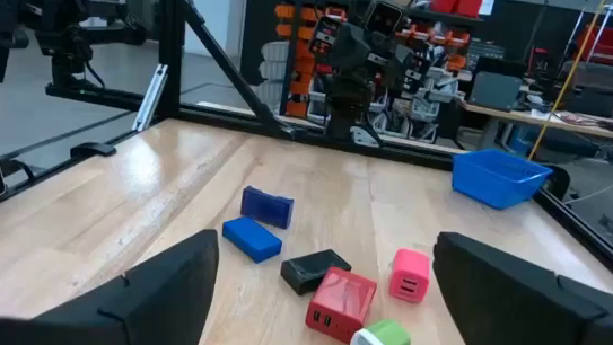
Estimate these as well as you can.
Is it more than 110 cm from the camera to point [226, 148]?
no
Find the distance between point [312, 219] and point [550, 211]. In centimeters, please.
41.6 cm
What's the distance to point [244, 44] from the camera position, in centimeters?
350.1 cm
In this image, which is closer: point [312, 219] or point [46, 23]?
point [312, 219]
